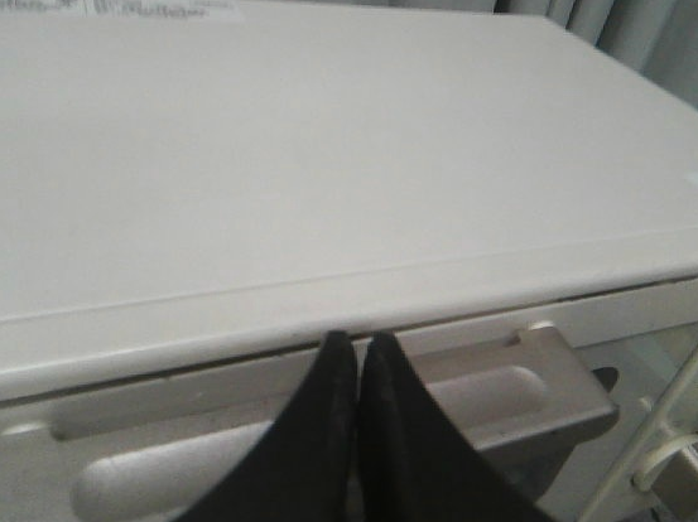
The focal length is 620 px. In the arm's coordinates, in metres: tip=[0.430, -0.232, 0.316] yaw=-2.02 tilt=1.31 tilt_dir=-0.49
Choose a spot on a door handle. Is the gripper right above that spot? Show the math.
Door handle: at (501, 404)
Spot straight below the gripper: (358, 385)
Offset right in the image ≈ 0.034 m
Offset up in the image ≈ 0.010 m, ignoring height (the point only appears below the landing spot because of the viewpoint)
Image right, in the arm's axes = (cos(yaw), sin(yaw)) = (cos(-2.02), sin(-2.02)) = (-0.434, -0.901)
Image up, in the arm's axes = (-sin(yaw), cos(yaw)) = (0.901, -0.434)
Move = offset right * image right + offset up * image up = 0.034 * (-0.434, -0.901) + 0.010 * (0.901, -0.434) = (-0.006, -0.035) m
New position = tip + move = (0.430, -0.232) + (-0.006, -0.035) = (0.424, -0.267) m
Distance to move = sqrt((-0.006)^2 + (-0.035)^2) = 0.036 m
Lined up (within 0.02 m)? 0.036 >= 0.02, so no
